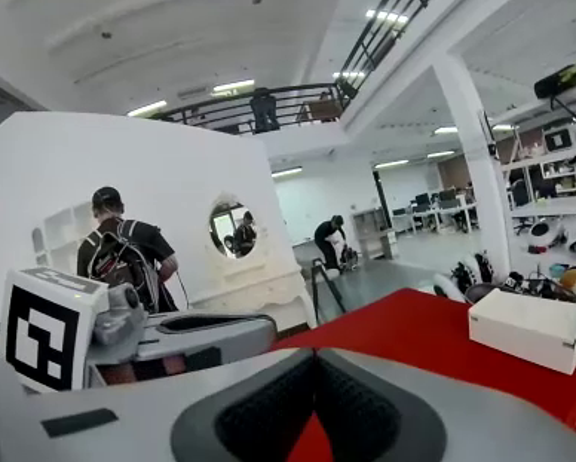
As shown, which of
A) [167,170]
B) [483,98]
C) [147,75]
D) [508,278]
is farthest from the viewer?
[147,75]

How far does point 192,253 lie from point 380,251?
4.231 m

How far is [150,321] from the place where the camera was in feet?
0.576

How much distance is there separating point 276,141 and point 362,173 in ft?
7.900

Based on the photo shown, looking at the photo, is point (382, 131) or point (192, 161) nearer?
point (192, 161)

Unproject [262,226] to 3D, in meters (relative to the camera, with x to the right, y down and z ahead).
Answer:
(-0.264, -0.046, 2.279)

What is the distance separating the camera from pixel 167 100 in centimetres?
598.2

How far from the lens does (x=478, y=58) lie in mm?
1860

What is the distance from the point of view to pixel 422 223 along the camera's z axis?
18.549ft

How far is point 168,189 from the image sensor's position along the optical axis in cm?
216.6

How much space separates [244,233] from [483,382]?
7.051ft

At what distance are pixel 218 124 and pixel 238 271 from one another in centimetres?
328.1

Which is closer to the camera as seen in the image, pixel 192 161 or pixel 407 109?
pixel 192 161

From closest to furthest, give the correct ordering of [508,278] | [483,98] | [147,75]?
[508,278] → [483,98] → [147,75]

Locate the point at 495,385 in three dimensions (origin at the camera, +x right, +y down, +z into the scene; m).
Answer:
(0.362, 0.279, 0.247)

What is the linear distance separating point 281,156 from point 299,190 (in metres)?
1.240

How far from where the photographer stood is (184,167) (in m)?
2.194

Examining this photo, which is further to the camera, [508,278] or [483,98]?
[483,98]

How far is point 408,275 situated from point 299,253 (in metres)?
2.392

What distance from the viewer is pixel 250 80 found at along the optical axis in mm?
6085

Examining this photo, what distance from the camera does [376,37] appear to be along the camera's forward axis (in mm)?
2920

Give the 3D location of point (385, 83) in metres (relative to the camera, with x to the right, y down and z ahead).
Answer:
(1.223, -1.975, 2.514)

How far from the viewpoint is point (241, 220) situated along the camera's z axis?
88.83 inches
